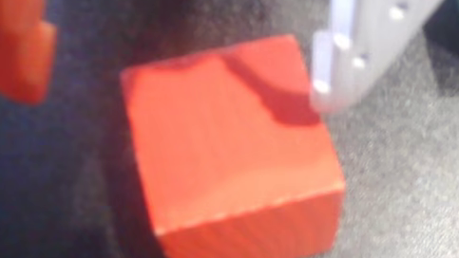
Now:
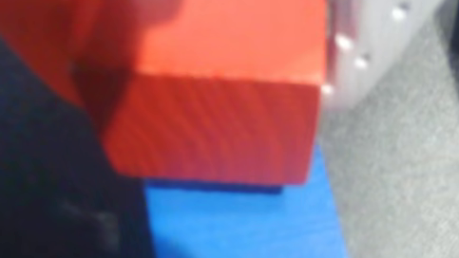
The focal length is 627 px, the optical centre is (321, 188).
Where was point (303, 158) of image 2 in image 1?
moved
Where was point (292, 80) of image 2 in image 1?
moved
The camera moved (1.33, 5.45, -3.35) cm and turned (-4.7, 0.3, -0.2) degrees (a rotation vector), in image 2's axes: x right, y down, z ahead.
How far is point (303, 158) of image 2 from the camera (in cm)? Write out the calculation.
Same point in image 1: it moved, so can't triangulate
Depth by eye ≈ 9.5 cm
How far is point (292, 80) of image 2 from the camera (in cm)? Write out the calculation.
Same point in image 1: it moved, so can't triangulate
Depth by eye ≈ 7.9 cm
